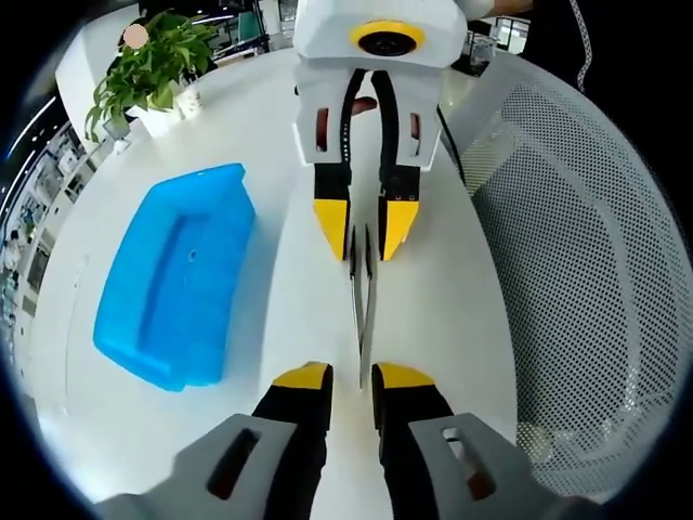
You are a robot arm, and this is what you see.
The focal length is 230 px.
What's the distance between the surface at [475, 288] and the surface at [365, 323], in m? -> 0.087 metres
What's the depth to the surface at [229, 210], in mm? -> 147 millimetres
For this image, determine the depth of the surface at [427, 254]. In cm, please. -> 16.9 centimetres
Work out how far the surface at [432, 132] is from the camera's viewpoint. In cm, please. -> 11.3 centimetres
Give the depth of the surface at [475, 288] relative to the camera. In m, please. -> 0.153 metres
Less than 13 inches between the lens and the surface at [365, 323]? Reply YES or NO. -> YES
